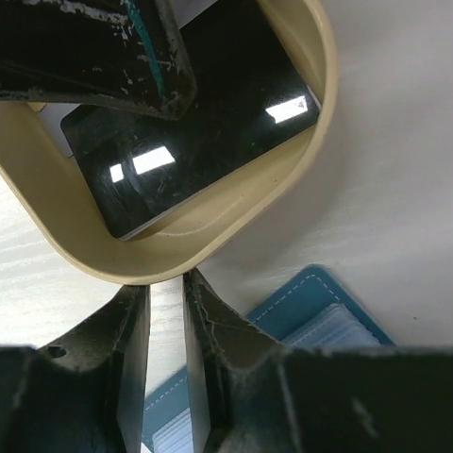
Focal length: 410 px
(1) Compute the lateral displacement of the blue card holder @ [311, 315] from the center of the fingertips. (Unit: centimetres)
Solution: right: 5.0
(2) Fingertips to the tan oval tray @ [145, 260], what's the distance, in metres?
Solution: 0.016
